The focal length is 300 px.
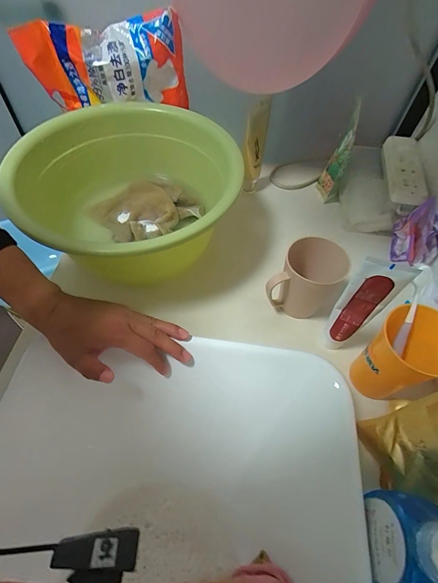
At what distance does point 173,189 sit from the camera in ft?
1.943

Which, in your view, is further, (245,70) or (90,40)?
(245,70)

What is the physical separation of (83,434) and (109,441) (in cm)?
3.8

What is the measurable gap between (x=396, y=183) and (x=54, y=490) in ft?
2.241

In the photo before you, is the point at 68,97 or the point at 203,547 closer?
the point at 203,547

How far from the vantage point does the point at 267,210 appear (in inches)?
25.41

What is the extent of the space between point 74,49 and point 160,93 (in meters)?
0.140

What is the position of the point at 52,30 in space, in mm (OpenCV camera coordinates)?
(-252, -388, 493)

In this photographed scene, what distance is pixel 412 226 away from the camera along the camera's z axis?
499 millimetres

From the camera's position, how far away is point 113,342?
34.6cm

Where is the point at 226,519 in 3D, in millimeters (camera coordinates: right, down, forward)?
(9, 282, 344)

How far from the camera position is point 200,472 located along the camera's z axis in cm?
37.7

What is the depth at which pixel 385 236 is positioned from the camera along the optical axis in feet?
1.888

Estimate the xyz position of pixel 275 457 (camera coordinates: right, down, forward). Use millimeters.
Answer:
(72, 217, 371)

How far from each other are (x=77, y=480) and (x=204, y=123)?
0.556 m

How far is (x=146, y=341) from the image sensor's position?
36.0 centimetres

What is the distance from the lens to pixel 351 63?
555 mm

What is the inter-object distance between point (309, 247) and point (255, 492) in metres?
0.331

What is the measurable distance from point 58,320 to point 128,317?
7.8cm

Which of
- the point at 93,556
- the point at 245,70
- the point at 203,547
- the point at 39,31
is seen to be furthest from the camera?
the point at 245,70

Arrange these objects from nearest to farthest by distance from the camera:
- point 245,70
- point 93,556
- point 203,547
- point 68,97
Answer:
point 93,556 < point 203,547 < point 68,97 < point 245,70

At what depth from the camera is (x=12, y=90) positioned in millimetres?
657
